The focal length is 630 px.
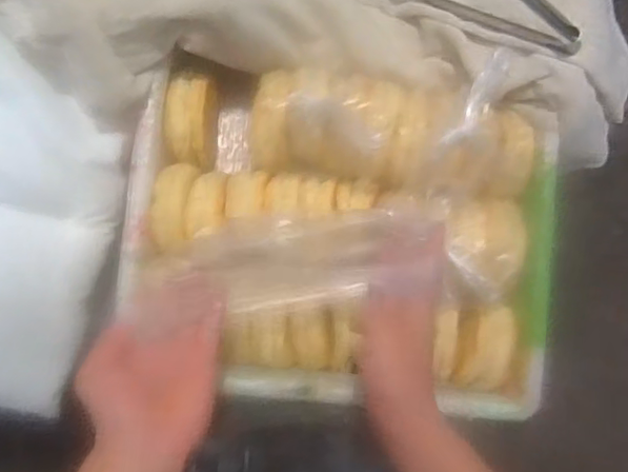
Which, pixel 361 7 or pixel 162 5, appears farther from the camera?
pixel 361 7

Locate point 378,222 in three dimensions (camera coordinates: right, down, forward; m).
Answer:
(0.057, -0.012, 0.555)

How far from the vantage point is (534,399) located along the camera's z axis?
593mm

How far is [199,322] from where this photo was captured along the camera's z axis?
21.07 inches

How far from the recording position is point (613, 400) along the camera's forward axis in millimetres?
1666

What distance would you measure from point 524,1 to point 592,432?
58.18 inches

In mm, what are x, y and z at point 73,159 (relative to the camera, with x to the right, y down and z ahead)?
(-230, -73, 617)

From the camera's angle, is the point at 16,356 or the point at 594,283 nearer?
the point at 16,356

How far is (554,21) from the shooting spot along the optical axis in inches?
22.91

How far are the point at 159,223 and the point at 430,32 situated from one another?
1.100 feet

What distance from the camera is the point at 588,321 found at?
171.1cm

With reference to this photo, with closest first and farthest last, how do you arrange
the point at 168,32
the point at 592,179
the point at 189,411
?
the point at 189,411, the point at 168,32, the point at 592,179

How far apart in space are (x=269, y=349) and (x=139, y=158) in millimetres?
222

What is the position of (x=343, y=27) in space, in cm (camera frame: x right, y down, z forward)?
(3.0, -21.2, 64.2)

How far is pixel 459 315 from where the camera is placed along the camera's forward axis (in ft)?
2.050

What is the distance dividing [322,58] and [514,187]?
233 mm

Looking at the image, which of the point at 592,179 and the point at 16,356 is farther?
the point at 592,179

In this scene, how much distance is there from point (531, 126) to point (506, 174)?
0.052 meters

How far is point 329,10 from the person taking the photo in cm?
63.7

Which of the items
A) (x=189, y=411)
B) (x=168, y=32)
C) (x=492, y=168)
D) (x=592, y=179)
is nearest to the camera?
(x=189, y=411)

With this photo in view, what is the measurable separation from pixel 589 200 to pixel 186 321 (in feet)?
4.568

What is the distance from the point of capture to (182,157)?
2.115ft

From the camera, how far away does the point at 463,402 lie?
0.606 metres
